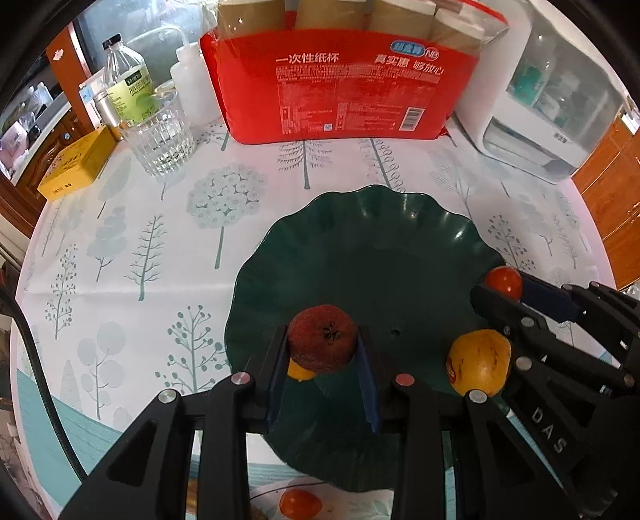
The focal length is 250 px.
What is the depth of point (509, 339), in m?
0.09
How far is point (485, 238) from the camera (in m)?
0.22
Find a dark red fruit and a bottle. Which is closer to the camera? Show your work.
Dark red fruit: at (321, 333), depth ≈ 10.4 cm
Bottle: at (192, 80), depth ≈ 21.2 cm
Comparison: 10.4 < 21.2
Closer: dark red fruit
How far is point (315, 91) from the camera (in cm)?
19.2
